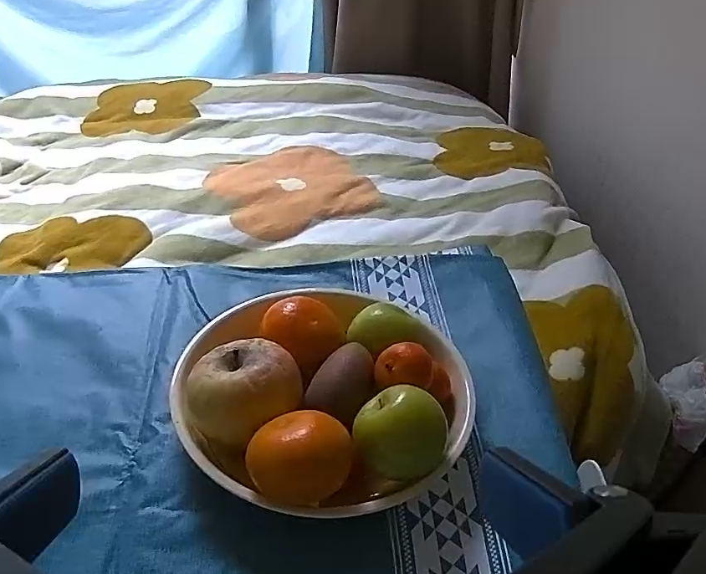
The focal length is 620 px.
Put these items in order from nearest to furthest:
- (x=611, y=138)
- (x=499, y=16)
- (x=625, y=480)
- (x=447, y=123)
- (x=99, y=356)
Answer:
(x=99, y=356), (x=625, y=480), (x=611, y=138), (x=447, y=123), (x=499, y=16)

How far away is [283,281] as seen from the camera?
55.7 cm

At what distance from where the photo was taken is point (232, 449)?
0.368 m

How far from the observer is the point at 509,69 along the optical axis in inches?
61.77

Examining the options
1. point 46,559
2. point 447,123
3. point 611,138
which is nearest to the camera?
point 46,559

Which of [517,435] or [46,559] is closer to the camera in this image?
[46,559]

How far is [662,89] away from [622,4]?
204 mm

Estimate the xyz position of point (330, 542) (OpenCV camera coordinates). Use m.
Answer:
(-0.011, 0.154, 0.355)

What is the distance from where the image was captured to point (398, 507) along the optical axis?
1.244ft

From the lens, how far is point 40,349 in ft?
1.524

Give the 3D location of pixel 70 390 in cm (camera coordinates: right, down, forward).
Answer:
(-21.2, 7.8, 43.4)

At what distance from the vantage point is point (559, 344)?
2.514ft

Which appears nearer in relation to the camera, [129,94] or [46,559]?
[46,559]

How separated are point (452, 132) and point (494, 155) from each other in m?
0.134

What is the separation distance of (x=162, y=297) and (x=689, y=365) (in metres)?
0.796

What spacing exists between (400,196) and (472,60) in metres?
0.757

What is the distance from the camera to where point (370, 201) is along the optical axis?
1.041 m

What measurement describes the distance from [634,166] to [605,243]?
0.192m

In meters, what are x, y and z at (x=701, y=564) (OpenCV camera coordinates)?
(0.047, 0.035, 0.067)

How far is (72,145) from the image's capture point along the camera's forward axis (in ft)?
3.858

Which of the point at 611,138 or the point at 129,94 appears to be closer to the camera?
the point at 611,138

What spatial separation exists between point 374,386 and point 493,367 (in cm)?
11.9

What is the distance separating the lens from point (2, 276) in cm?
53.7
